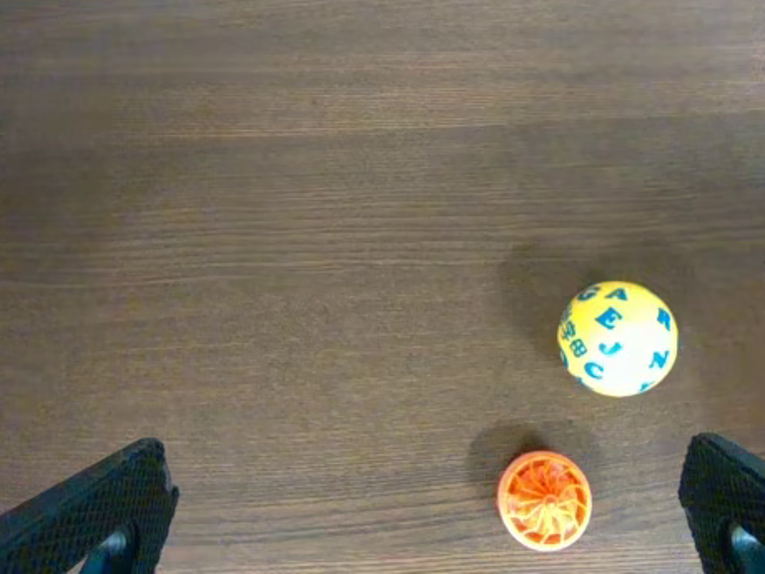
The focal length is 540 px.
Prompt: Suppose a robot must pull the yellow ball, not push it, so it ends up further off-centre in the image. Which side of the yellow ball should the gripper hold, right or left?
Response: Right.

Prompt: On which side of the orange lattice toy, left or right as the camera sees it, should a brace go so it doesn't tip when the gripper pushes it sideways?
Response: Right.

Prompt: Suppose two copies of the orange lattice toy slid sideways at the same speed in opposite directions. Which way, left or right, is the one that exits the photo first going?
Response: Right.

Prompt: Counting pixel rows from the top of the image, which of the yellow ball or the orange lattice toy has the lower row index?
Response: The yellow ball.

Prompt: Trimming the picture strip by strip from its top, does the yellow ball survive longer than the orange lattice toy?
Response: No.

